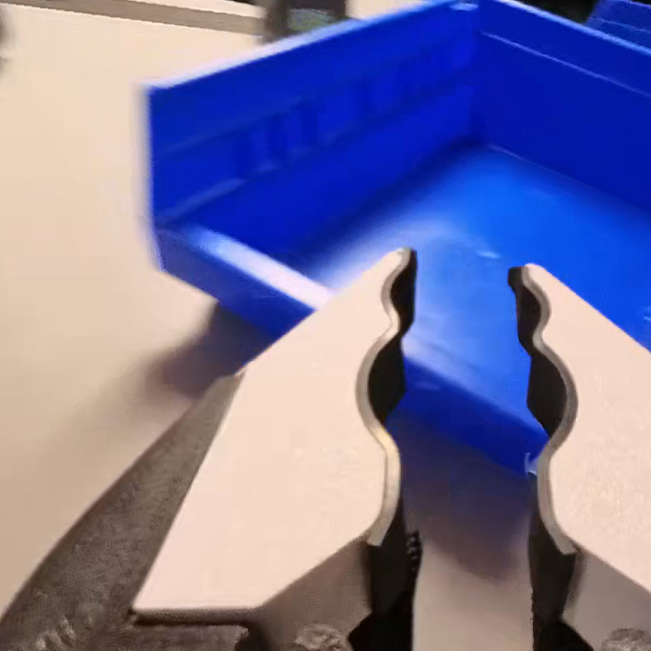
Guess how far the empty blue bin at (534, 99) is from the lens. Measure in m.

Approx. 0.411 m.

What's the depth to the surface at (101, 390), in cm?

Approx. 27.8 cm.

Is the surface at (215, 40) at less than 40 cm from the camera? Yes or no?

No.

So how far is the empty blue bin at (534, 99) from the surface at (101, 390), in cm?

Approx. 33.3 cm.

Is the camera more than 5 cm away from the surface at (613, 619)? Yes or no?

Yes.

